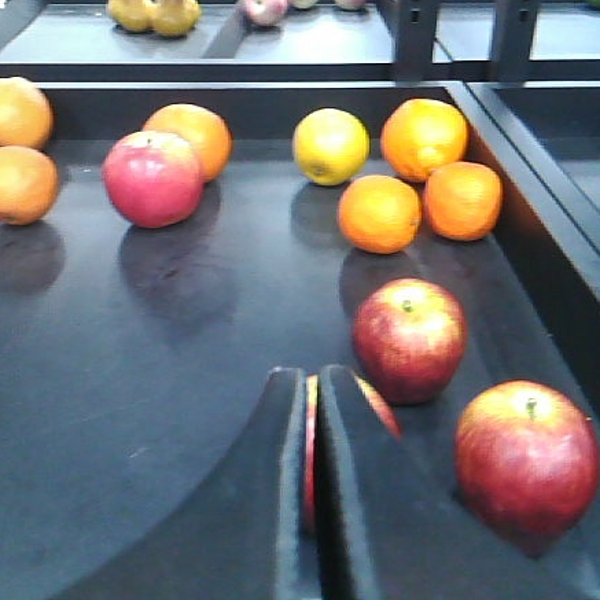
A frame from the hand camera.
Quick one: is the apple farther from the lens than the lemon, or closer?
closer

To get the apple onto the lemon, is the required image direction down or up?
up

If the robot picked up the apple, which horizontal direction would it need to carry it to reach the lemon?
left

